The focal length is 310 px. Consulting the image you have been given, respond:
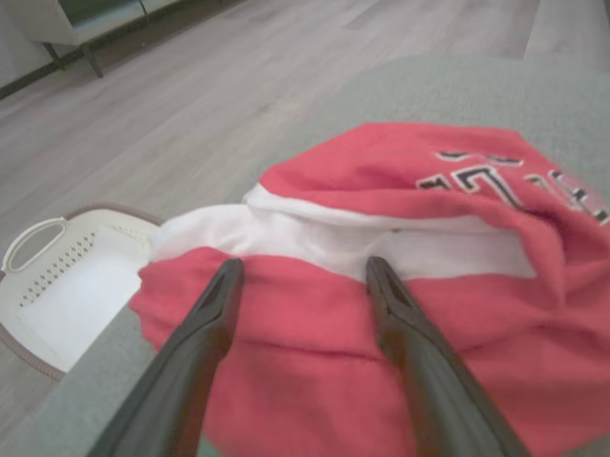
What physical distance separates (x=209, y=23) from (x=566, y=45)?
1.570 metres

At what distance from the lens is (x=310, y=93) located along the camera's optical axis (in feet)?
3.398

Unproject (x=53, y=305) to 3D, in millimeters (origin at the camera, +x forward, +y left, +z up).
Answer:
(482, 405, -124)

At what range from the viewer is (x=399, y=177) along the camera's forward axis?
0.103 meters

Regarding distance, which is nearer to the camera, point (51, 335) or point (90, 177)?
point (51, 335)

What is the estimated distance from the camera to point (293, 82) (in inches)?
43.06

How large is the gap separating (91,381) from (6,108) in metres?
1.641

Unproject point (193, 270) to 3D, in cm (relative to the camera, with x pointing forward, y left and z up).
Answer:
(10.9, 3.9, -1.5)

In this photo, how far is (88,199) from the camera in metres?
0.803

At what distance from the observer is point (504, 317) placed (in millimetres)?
85

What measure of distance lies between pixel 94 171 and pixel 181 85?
491 mm

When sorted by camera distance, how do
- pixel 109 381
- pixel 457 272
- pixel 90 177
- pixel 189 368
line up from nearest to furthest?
pixel 189 368, pixel 457 272, pixel 109 381, pixel 90 177

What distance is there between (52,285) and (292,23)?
1.489 metres

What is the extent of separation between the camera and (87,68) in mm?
1380

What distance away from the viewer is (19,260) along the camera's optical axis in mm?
489

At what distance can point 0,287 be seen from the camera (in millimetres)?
443

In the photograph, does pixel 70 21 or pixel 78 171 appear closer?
pixel 78 171

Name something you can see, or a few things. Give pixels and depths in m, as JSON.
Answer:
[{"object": "garment", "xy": [468, 304], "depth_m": 0.088}, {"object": "white perforated basket", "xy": [69, 279], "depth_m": 0.524}]
